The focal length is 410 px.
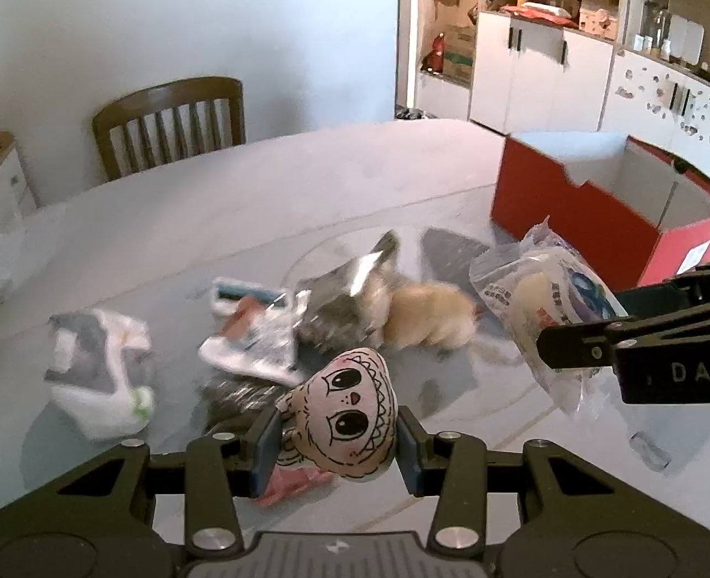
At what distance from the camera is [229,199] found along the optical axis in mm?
447

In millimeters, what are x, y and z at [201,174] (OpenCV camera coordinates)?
(-201, -154, 503)

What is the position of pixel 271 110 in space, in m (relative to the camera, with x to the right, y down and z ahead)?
(-0.263, -0.580, 1.225)

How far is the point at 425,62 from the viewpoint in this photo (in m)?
2.737

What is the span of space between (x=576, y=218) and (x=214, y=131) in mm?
1092

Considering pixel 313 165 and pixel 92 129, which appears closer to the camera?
pixel 313 165

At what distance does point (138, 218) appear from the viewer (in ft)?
1.370

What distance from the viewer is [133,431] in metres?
0.226

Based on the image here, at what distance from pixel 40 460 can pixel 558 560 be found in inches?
11.74

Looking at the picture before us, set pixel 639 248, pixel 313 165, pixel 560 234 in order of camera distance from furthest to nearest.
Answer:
pixel 313 165, pixel 560 234, pixel 639 248

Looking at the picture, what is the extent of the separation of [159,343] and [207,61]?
1.059m

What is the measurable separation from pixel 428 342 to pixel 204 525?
0.244m

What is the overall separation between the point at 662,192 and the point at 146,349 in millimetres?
618

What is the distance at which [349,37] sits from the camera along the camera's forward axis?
1196mm

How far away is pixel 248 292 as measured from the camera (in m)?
0.317

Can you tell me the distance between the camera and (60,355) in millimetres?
203

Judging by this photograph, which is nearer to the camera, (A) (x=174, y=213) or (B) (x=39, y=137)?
(A) (x=174, y=213)

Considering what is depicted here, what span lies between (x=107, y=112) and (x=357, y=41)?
32.63 inches

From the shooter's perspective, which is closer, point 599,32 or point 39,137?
point 39,137

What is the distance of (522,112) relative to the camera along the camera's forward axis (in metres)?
2.172

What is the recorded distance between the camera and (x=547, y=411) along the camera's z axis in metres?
0.251

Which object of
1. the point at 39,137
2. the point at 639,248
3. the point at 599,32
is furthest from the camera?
the point at 599,32

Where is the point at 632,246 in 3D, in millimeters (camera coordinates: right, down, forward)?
(225, -38, 277)
